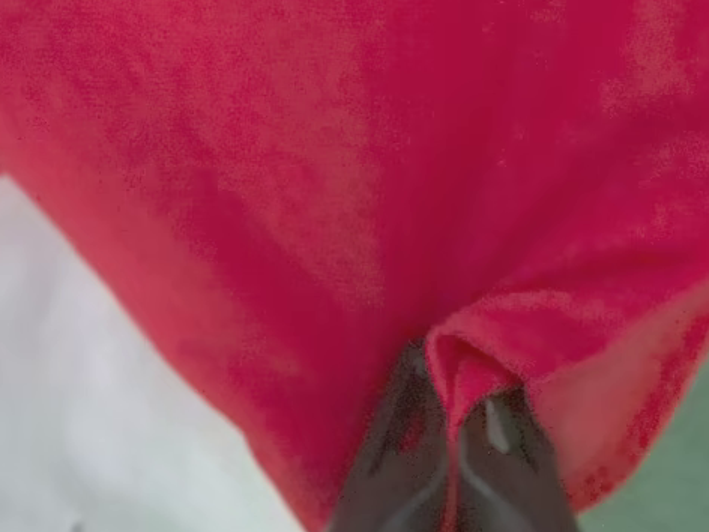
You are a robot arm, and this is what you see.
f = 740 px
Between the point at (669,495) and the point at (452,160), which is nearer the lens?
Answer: The point at (452,160)
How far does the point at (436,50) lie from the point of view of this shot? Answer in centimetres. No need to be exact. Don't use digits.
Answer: Ten centimetres
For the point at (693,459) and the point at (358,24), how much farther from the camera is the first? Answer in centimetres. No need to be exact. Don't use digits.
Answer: Three centimetres
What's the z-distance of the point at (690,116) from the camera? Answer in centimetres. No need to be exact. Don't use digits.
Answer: Ten centimetres
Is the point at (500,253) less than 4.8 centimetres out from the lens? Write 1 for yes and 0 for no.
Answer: 0
